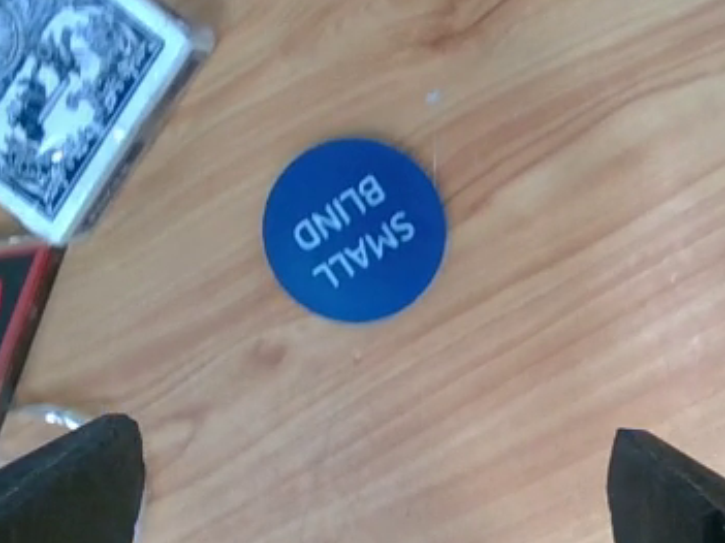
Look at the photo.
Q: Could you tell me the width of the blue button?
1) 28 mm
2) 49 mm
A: 2) 49 mm
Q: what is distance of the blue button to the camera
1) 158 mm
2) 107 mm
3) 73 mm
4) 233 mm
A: 4) 233 mm
